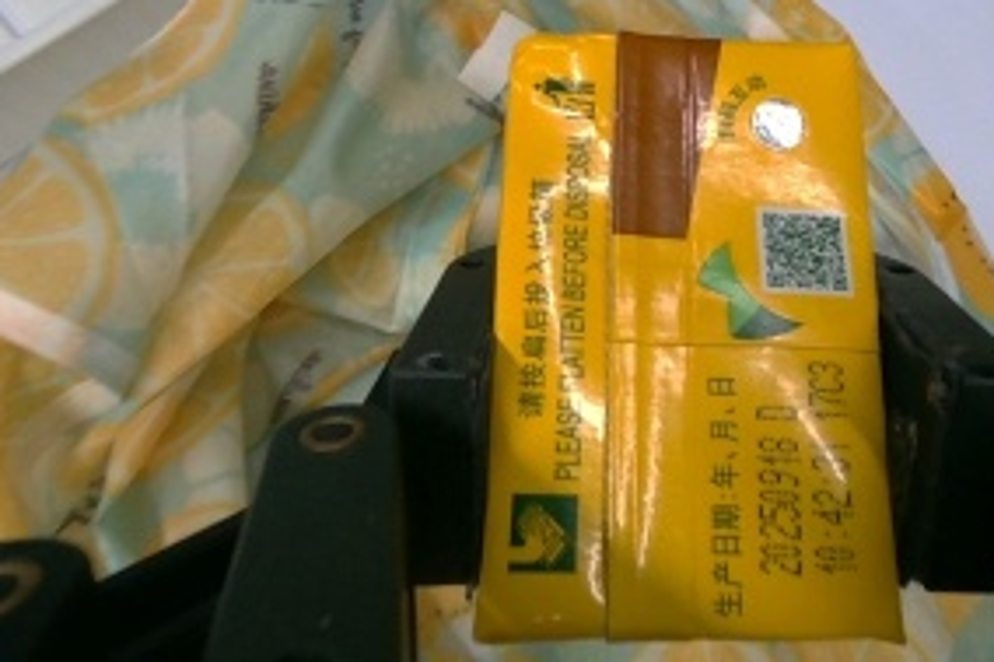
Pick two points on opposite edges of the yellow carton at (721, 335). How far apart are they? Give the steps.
Real size ≈ 4.0 cm
Edge pixels: (499, 338), (874, 334)
Size in the image = √((874 - 499)² + (338 - 334)²) = 375 px
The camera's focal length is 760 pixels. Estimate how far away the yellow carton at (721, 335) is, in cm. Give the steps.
Depth = focal length × real size / size in the image = 760 × 4.0 / 375 = 8.1 cm
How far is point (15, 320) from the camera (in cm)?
13.3
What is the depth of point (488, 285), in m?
0.090
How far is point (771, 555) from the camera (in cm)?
7.5
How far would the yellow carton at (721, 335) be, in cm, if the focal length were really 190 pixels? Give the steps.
Depth = focal length × real size / size in the image = 190 × 4.0 / 375 = 2.0 cm
